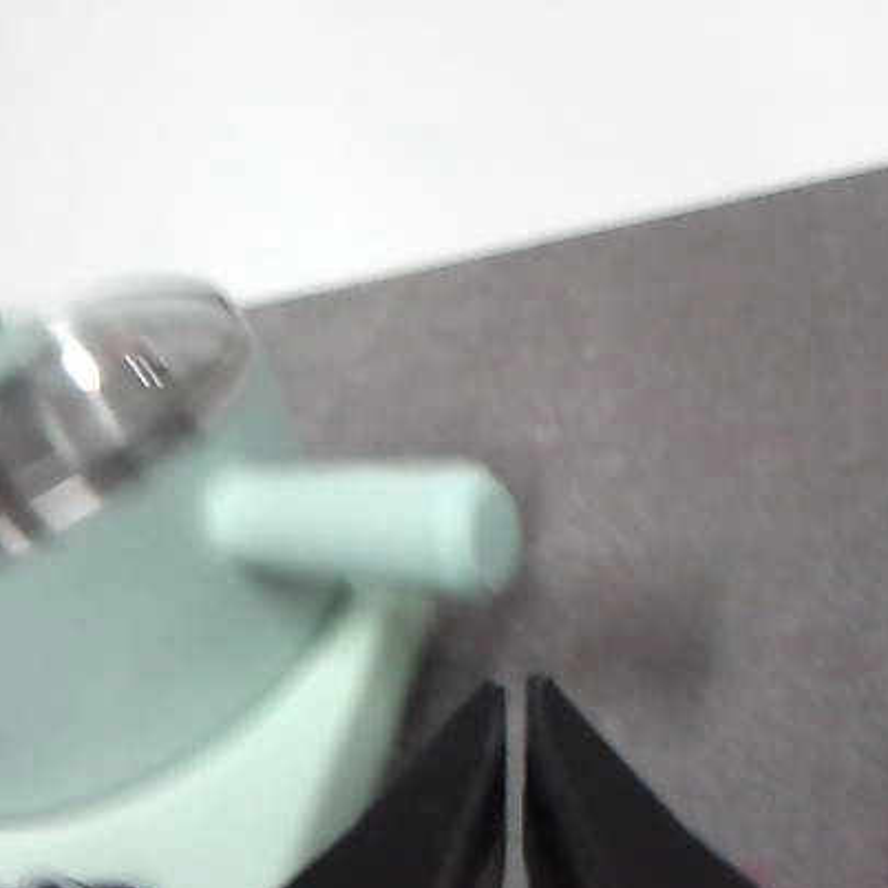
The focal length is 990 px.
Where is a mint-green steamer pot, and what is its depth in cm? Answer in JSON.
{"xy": [67, 548], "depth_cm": 24.9}
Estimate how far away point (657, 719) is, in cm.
32.3
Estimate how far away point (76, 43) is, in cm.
71.2
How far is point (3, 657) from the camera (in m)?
0.254
